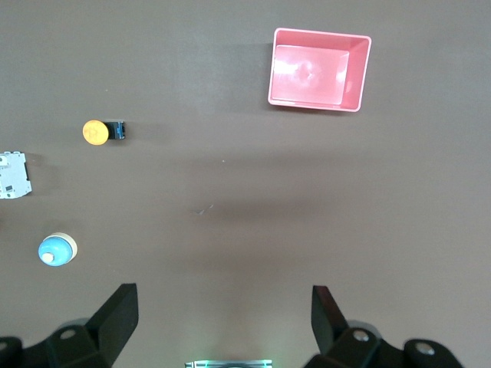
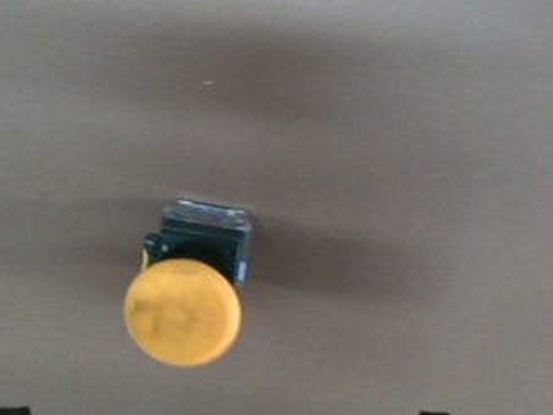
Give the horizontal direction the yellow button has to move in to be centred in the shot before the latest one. Right
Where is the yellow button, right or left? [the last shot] Left
